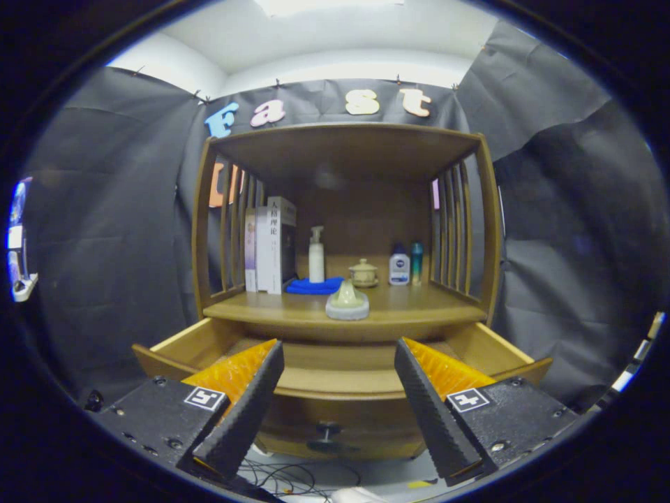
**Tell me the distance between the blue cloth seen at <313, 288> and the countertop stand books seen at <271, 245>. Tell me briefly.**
Approximately 6.2 in.

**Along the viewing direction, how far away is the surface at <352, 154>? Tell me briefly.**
Approximately 18.5 in.

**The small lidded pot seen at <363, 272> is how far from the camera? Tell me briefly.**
24.0 in, roughly.

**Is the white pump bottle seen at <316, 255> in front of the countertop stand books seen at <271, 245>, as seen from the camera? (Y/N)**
N

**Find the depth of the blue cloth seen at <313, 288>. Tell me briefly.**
Depth: 21.7 in.

